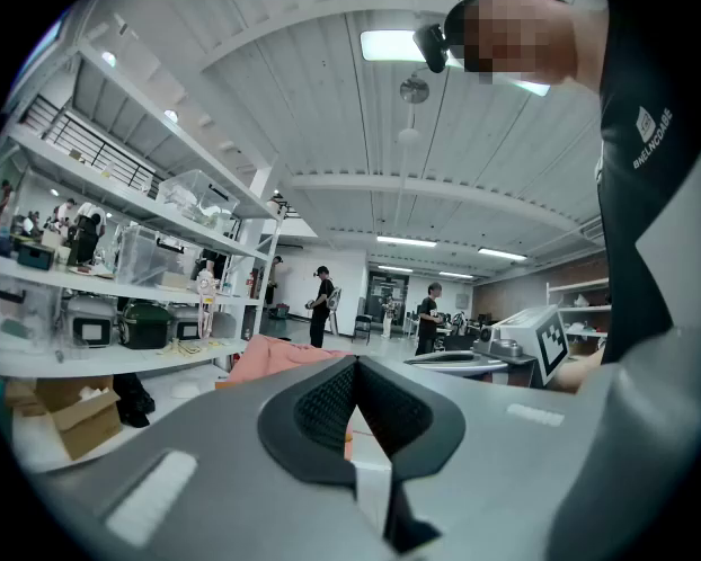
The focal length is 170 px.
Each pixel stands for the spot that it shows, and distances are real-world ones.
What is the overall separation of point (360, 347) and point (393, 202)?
3230 millimetres

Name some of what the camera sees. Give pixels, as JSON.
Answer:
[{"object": "chest", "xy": [651, 123]}]

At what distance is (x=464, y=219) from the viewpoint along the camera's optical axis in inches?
103.18

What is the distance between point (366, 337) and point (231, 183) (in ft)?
14.901

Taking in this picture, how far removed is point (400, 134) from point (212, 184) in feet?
4.961

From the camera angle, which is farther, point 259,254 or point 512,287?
point 512,287

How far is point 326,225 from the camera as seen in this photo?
13.267 feet

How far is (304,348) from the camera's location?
973mm

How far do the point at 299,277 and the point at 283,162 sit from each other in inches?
135.44

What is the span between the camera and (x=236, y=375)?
719mm

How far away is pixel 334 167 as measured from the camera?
2.098 m

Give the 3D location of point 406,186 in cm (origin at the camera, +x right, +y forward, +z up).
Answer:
(72.2, 197.5, 122.6)

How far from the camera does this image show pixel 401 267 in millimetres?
4838

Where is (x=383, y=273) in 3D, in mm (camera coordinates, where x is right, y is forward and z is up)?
(991, 4999, 219)

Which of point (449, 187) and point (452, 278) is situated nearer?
point (449, 187)

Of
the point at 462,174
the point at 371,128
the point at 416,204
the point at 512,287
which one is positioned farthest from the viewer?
the point at 512,287

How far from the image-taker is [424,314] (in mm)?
2598

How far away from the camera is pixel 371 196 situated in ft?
8.555
